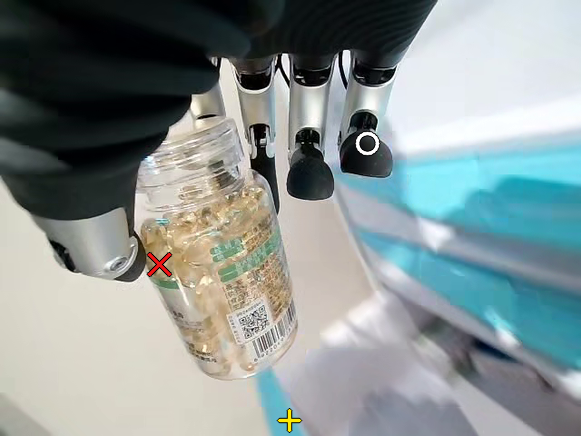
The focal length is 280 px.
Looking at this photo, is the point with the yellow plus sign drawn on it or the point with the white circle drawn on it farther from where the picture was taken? the point with the yellow plus sign drawn on it
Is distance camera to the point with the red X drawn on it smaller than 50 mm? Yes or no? no
